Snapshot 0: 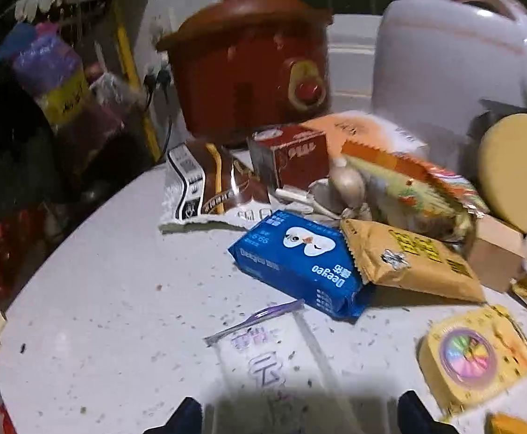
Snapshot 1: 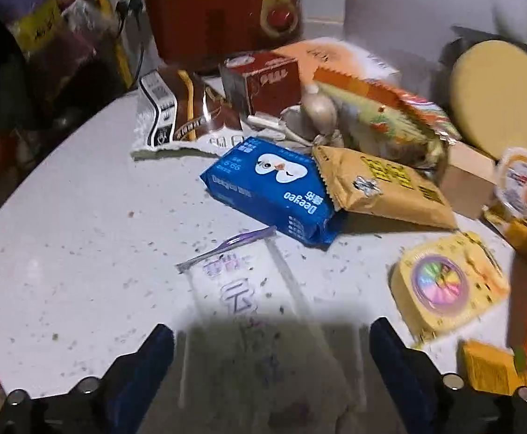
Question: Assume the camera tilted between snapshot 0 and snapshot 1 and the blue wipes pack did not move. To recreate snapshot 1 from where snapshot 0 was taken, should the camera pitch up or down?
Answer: down

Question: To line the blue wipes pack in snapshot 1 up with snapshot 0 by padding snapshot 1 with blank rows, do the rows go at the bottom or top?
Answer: top

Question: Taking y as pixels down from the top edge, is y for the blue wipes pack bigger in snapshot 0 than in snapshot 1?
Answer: yes

